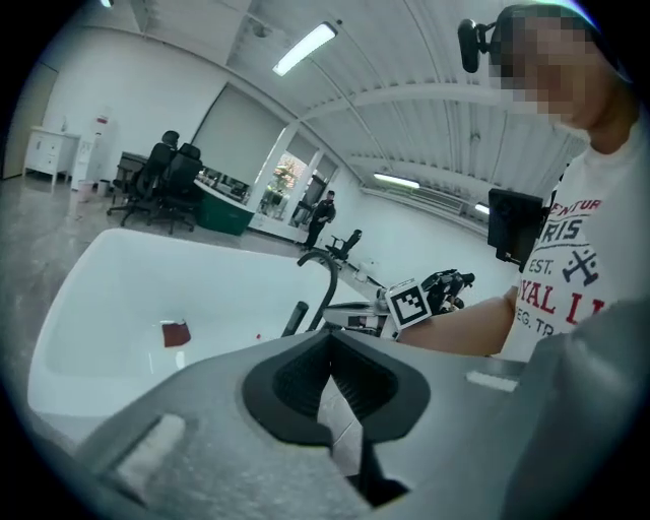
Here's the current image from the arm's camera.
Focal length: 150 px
real distance the point at x=275, y=201 to the point at x=389, y=183 = 3.2m
the point at x=270, y=201 camera range = 3.5m
the point at x=273, y=184 depth estimate = 3.3m
the point at x=217, y=130 ↔ the point at x=263, y=127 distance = 0.9m
the point at x=389, y=183 z-depth = 4.0m
sensor-to-point at x=263, y=127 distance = 2.5m
the point at x=251, y=226 camera distance = 3.3m
